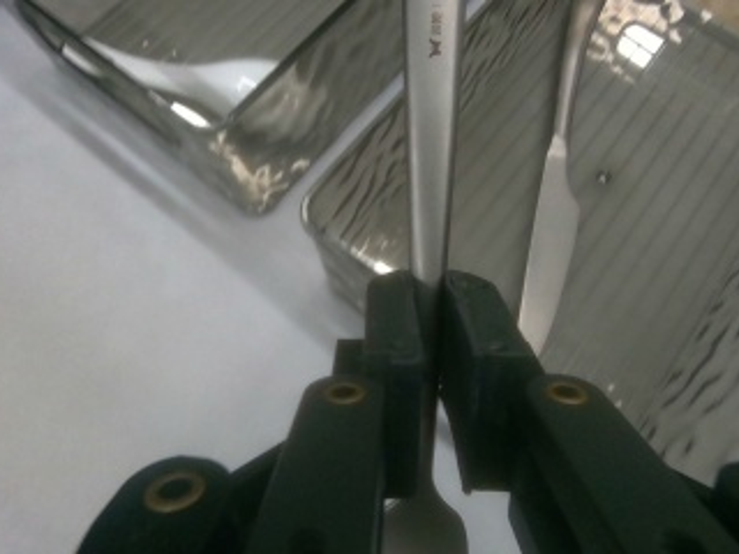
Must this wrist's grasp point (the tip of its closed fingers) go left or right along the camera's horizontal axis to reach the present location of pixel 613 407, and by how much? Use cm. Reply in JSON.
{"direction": "right", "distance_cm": 2.0}

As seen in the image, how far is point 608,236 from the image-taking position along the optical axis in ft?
0.786

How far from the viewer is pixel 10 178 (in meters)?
0.250

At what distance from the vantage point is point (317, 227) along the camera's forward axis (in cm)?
16.3

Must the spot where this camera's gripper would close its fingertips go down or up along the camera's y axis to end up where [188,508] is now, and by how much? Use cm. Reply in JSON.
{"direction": "down", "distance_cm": 1.9}

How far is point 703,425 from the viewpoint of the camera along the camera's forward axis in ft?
0.570

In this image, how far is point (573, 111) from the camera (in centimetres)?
26.1

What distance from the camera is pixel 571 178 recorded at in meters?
0.249

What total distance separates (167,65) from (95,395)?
163mm

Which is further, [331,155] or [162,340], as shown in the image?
[331,155]

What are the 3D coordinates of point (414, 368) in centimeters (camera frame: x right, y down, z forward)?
(0.7, 1.3, 7.3)

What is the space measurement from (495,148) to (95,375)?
0.216 metres

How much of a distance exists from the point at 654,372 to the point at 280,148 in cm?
19.1

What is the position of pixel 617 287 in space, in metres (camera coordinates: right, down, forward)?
(0.117, 0.005, 0.232)

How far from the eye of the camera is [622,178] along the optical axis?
249mm

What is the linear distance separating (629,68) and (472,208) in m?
0.126

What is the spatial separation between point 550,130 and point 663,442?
0.513ft

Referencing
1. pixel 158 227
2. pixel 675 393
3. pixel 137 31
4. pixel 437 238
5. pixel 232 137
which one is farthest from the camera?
pixel 137 31

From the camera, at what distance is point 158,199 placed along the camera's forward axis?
0.811 ft

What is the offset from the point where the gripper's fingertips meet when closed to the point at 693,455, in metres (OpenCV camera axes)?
(0.098, 0.054, 0.054)

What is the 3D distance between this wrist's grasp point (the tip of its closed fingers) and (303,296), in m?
0.128

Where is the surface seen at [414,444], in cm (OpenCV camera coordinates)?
(0.7, 2.5, 7.6)

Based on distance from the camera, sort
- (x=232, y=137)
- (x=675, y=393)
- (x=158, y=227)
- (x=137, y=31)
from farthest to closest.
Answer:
(x=137, y=31), (x=158, y=227), (x=675, y=393), (x=232, y=137)

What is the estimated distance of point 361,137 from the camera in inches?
6.67

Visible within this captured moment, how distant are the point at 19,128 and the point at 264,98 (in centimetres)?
16.2

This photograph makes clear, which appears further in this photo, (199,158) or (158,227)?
(158,227)

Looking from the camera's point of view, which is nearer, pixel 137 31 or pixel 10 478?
pixel 10 478
